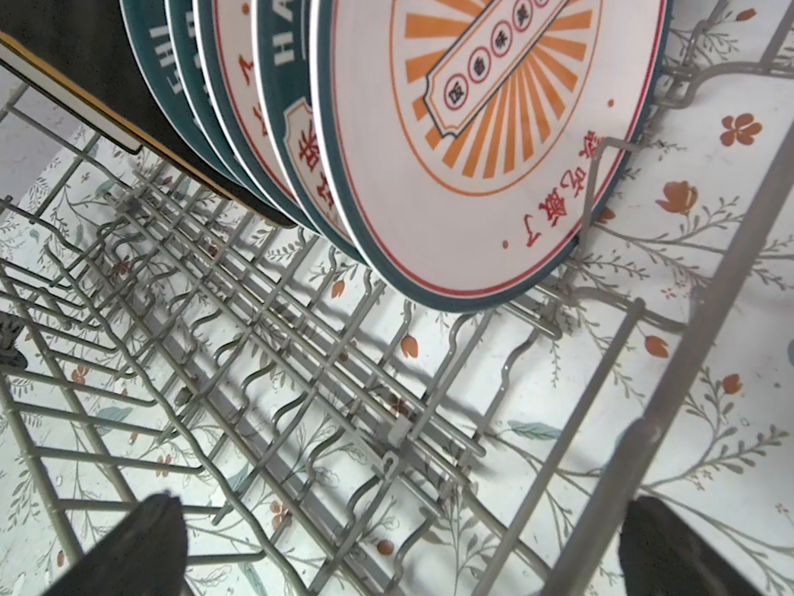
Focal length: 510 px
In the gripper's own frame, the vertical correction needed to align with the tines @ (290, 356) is 0.095 m down.
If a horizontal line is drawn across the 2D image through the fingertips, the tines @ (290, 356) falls above it.
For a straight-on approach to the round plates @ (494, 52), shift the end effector 0.033 m to the right and 0.061 m up.
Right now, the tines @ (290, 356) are 0.197 m from the gripper tips.
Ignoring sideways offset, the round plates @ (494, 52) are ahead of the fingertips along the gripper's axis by 0.123 m.
